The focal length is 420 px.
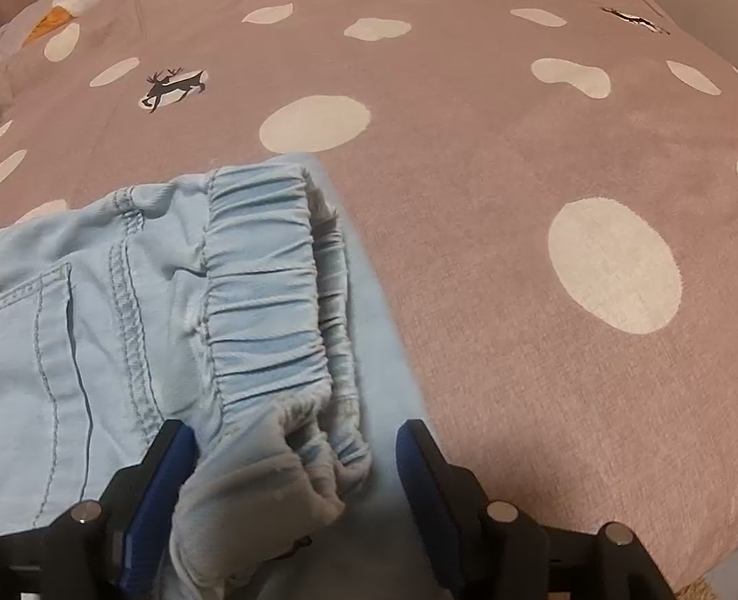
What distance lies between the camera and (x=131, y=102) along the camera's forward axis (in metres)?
0.314

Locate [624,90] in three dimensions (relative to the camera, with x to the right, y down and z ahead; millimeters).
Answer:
(209, -164, 257)

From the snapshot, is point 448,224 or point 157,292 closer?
point 157,292

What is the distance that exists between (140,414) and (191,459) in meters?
0.026

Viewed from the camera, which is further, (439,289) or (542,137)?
(542,137)

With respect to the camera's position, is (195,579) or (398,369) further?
(398,369)

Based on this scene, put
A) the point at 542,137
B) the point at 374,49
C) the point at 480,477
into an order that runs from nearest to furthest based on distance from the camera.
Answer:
1. the point at 480,477
2. the point at 542,137
3. the point at 374,49

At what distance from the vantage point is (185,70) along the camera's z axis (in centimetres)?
34.3

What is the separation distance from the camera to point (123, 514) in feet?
0.207

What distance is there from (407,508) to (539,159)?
0.591ft

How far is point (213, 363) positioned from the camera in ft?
0.331

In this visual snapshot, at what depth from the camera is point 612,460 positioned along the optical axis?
0.111 m

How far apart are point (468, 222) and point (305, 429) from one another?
0.116 meters

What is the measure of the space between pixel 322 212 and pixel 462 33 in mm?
304

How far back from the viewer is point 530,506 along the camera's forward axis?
106mm

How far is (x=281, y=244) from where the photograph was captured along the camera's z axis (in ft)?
0.385

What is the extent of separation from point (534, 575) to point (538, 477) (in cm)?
5.9

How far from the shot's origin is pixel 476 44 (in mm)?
309

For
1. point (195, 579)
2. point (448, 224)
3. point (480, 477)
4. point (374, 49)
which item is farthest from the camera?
point (374, 49)

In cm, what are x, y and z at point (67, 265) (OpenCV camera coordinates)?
(-10.8, -1.4, 12.3)

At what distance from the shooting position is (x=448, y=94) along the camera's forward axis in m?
0.249

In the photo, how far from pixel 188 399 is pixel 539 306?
0.122 metres

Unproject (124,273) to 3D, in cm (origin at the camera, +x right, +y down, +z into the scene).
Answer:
(-7.9, -1.0, 12.0)
